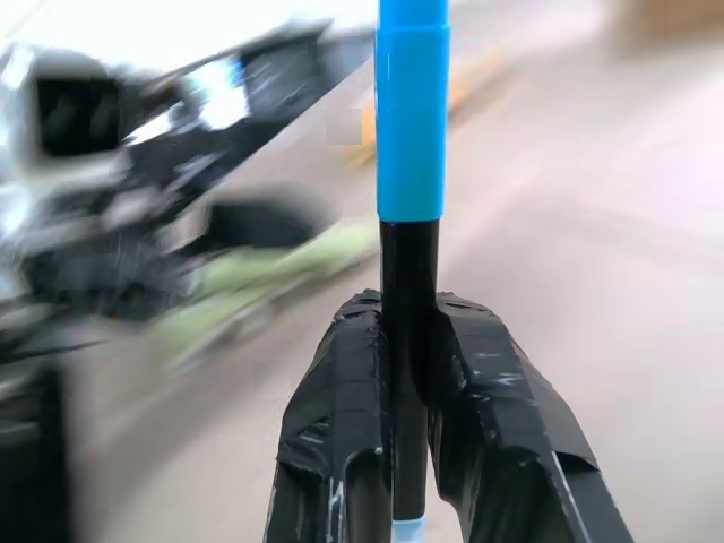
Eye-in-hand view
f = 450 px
Depth ordering question: the surface at <405, 279> in front of the surface at <98, 155> relative to the camera?
Answer: Yes
What's the distance between the surface at <405, 279> and the surface at <441, 169>? Tell me briefly.
Answer: That's roughly 0.8 in.
How far would I have to move to get from the surface at <420, 233> to the surface at <390, 240> in a straight line? Tell me briefly.
Answer: I get 0.2 in.
